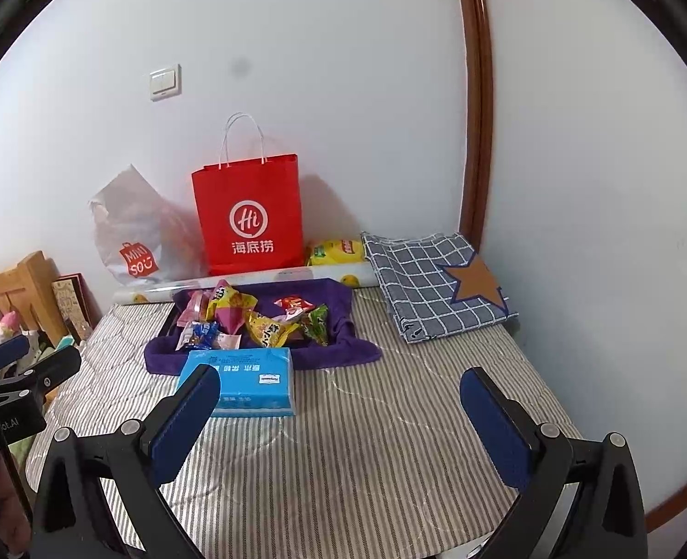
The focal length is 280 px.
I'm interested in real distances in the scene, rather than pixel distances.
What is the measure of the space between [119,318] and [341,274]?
1.747 feet

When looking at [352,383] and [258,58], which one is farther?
[258,58]

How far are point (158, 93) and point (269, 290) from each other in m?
0.58

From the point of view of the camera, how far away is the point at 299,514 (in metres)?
0.23

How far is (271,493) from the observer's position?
24.4cm

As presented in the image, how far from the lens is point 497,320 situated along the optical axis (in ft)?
1.61

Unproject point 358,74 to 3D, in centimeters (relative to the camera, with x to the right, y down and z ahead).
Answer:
(3.7, -47.4, 53.1)

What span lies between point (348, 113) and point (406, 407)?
2.001 feet

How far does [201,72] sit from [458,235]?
2.505 feet

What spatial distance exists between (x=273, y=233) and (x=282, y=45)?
1.488 feet

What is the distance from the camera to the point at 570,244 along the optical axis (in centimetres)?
40.5

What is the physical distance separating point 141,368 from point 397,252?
0.59 metres

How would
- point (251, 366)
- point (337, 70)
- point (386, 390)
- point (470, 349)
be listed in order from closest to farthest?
point (251, 366)
point (386, 390)
point (470, 349)
point (337, 70)

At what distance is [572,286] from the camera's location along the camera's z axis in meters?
0.41

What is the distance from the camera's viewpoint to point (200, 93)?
1.659 ft

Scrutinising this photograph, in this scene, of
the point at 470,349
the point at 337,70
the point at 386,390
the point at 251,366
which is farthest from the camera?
the point at 337,70

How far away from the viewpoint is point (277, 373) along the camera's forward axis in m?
0.34

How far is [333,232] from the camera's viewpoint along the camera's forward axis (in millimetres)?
733

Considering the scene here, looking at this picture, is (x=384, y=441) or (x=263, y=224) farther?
(x=263, y=224)

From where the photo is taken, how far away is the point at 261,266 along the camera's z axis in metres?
0.62

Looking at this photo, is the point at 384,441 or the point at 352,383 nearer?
the point at 384,441

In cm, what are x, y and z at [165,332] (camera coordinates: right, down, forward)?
(-32.7, 9.5, 44.4)

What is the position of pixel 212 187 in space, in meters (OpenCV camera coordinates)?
(-0.269, -0.191, 0.519)
